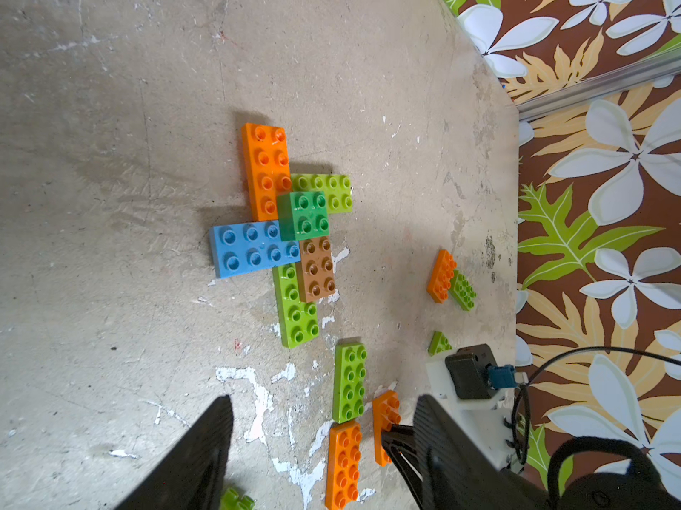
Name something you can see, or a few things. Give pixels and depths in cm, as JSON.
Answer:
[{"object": "dark green brick", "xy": [304, 215], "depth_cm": 20.3}]

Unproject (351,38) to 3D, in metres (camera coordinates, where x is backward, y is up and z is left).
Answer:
(-0.293, 0.210, -0.011)

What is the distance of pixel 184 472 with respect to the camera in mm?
63

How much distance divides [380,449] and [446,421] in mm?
267

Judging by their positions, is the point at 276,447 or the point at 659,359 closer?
the point at 276,447

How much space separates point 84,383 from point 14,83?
14.5 centimetres

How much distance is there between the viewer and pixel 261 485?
0.718ft

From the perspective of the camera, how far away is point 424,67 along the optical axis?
0.39 metres

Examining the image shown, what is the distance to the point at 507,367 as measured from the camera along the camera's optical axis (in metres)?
0.21

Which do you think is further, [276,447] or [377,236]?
[377,236]

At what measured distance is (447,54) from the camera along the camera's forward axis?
0.44 metres

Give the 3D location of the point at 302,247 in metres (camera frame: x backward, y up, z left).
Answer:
(-0.224, 0.005, 0.031)

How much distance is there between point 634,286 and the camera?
0.57 metres

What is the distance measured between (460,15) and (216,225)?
0.57 meters

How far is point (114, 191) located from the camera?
156 mm

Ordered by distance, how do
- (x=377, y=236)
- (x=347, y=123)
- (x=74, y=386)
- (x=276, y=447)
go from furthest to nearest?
(x=377, y=236)
(x=347, y=123)
(x=276, y=447)
(x=74, y=386)

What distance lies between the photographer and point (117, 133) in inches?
6.19

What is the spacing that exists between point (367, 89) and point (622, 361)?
66.6cm
